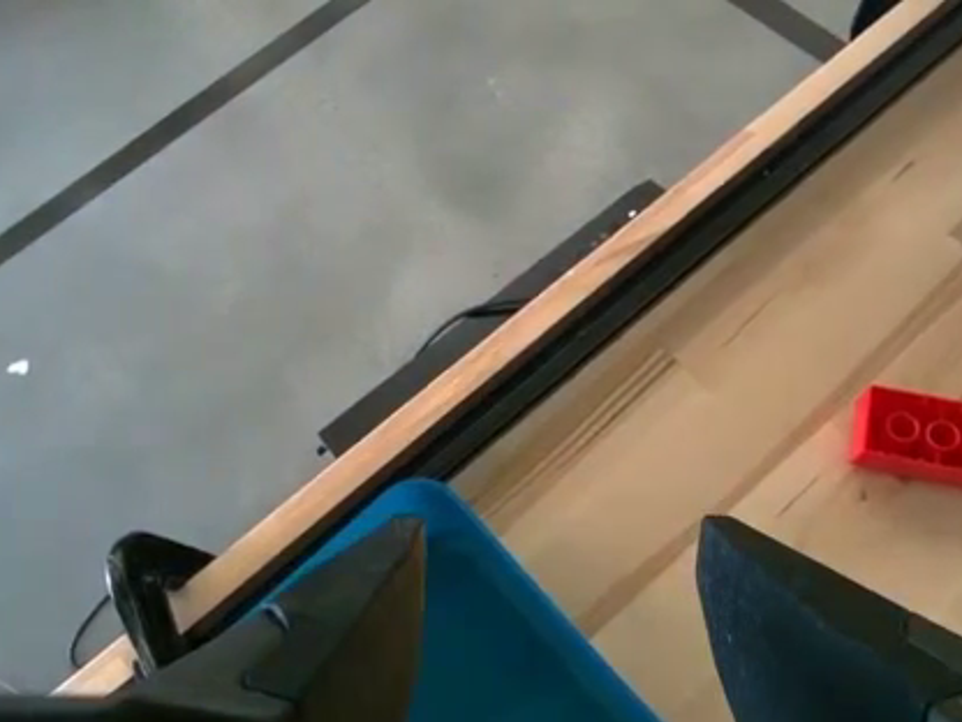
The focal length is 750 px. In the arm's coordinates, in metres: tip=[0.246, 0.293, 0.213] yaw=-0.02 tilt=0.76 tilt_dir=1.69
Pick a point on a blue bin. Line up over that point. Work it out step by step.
Blue bin: pixel (530, 716)
Spot straight below the gripper: (603, 664)
Offset right in the picture ≈ -0.032 m
Offset up in the picture ≈ -0.016 m
Picture right, in the arm's axes = (cos(yaw), sin(yaw)) = (cos(-0.02), sin(-0.02)) = (1.000, -0.020)
Picture up, in the arm's axes = (-sin(yaw), cos(yaw)) = (0.020, 1.000)
Move = offset right * picture right + offset up * picture up = -0.032 * (1.000, -0.020) + (-0.016) * (0.020, 1.000) = (-0.032, -0.015) m
Target = tip + move = (0.246, 0.293) + (-0.032, -0.015) = (0.214, 0.278) m
Distance to move = sqrt((-0.032)^2 + (-0.015)^2) = 0.035 m
Already lined up (within 0.02 m)? 0.035 >= 0.02, so no
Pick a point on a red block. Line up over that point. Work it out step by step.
Red block: pixel (946, 440)
Spot straight below the gripper: (603, 664)
Offset right in the picture ≈ 0.149 m
Offset up in the picture ≈ 0.091 m
Picture right, in the arm's axes = (cos(yaw), sin(yaw)) = (cos(-0.02), sin(-0.02)) = (1.000, -0.020)
Picture up, in the arm's axes = (-sin(yaw), cos(yaw)) = (0.020, 1.000)
Move = offset right * picture right + offset up * picture up = 0.149 * (1.000, -0.020) + 0.091 * (0.020, 1.000) = (0.151, 0.088) m
Target = tip + move = (0.246, 0.293) + (0.151, 0.088) = (0.397, 0.381) m
Distance to move = sqrt(0.151^2 + 0.088^2) = 0.175 m
Already lined up (within 0.02 m)? 0.175 >= 0.02, so no
